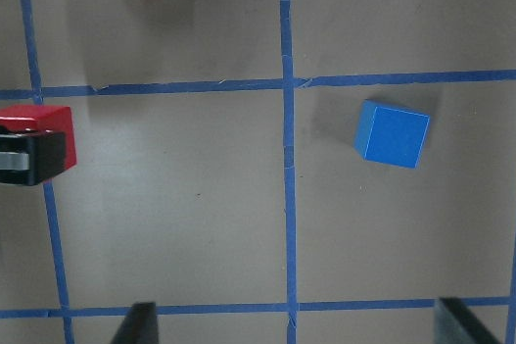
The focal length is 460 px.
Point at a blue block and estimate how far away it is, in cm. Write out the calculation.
Pixel: (391, 133)
Edges: (358, 128), (423, 142)
Size in the image = √((423 − 358)² + (142 − 128)²) = 66 px
Physical size ≈ 5.9 cm
Distance from the camera = focal length × physical size ÷ size in the image = 460 × 5.9 ÷ 66 = 41.1 cm
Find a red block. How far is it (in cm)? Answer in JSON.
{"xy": [21, 119], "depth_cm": 31.3}
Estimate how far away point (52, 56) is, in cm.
43.4
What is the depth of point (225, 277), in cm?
48.1
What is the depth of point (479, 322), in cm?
12.7
